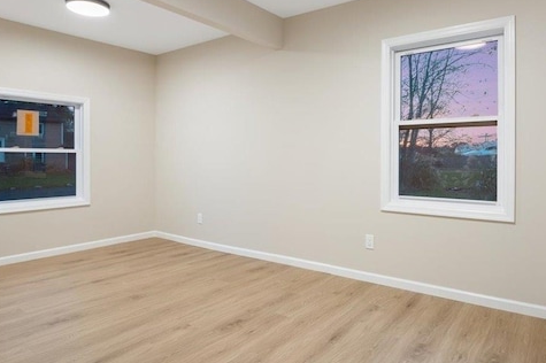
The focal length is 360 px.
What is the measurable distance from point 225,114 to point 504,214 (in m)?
3.29

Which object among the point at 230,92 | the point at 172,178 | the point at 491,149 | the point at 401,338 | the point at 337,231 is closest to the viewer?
the point at 401,338

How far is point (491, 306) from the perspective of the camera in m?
2.72

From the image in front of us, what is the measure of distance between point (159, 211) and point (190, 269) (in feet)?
6.22

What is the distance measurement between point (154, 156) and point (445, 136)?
4194mm

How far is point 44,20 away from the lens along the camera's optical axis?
417 cm

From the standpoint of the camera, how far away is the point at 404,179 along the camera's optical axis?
10.9 feet

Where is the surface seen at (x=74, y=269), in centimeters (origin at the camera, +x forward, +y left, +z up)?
(405, 210, -93)

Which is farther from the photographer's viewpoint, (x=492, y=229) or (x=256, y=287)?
(x=256, y=287)

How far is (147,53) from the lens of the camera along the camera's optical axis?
5.45 meters

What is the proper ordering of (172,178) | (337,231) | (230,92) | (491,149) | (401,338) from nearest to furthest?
1. (401,338)
2. (491,149)
3. (337,231)
4. (230,92)
5. (172,178)

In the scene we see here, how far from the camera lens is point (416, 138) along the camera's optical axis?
326 centimetres

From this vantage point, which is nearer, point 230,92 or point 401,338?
point 401,338

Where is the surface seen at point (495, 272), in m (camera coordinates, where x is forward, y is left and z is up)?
(2.71, -1.77, -0.72)

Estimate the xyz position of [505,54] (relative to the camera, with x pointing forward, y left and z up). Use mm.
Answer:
(2636, -1815, 992)

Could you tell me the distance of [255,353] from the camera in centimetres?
222

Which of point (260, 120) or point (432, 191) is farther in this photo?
point (260, 120)

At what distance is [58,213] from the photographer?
468cm

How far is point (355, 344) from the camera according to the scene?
228 centimetres

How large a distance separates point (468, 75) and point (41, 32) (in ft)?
15.5

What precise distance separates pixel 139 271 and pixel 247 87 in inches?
94.1

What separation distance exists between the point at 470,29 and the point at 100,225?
4878 mm

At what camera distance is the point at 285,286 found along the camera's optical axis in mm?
3366
